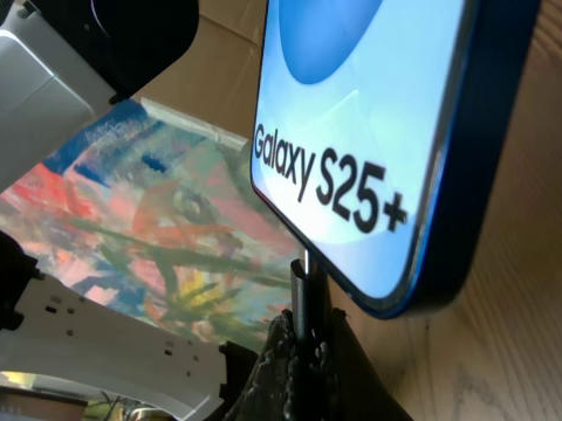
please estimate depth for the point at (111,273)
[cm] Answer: 117.2 cm
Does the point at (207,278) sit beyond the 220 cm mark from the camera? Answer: Nope
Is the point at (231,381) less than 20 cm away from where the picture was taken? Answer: Nope
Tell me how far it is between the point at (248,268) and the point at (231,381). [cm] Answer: 81.3 cm
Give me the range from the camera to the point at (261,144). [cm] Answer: 9.5 cm
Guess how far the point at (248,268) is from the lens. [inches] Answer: 46.7 in
